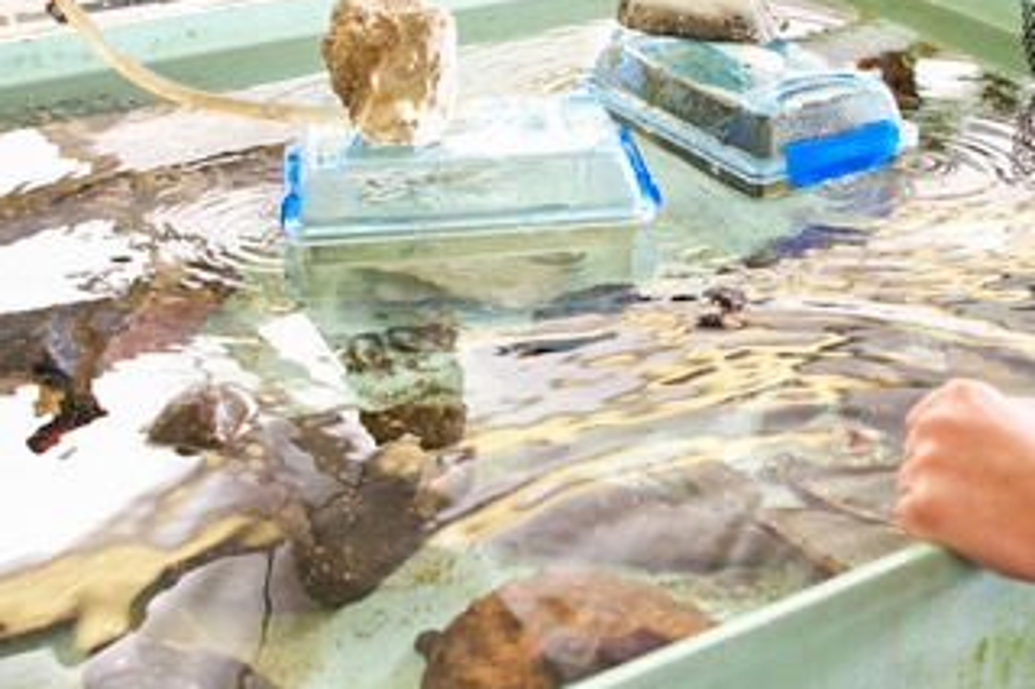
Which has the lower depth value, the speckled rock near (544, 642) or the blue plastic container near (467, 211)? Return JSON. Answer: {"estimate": "speckled rock"}
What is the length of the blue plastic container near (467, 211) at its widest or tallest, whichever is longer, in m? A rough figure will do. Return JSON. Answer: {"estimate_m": 0.3}
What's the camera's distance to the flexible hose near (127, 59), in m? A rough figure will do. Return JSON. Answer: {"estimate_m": 1.5}
